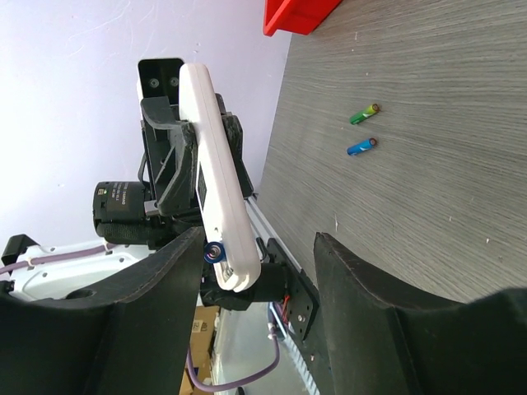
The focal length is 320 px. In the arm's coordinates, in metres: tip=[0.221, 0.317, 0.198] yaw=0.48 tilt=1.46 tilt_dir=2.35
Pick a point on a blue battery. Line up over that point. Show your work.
Blue battery: pixel (370, 143)
Where the gripper would land: (522, 261)
Error right in the image: about -0.109 m
Error up in the image: about 0.148 m
Image right, in the arm's axes = (cos(yaw), sin(yaw)) = (cos(0.48), sin(0.48)) = (0.887, 0.462)
Image up, in the arm's axes = (-sin(yaw), cos(yaw)) = (-0.462, 0.887)
Move = error right * image right + error up * image up = -0.109 * (0.887, 0.462) + 0.148 * (-0.462, 0.887) = (-0.165, 0.081) m
New position = tip + move = (0.221, 0.317) + (-0.165, 0.081) = (0.056, 0.398) m
Distance to move = sqrt((-0.165)^2 + 0.081^2) = 0.184 m
Already lined up (within 0.02 m)? 0.184 >= 0.02, so no
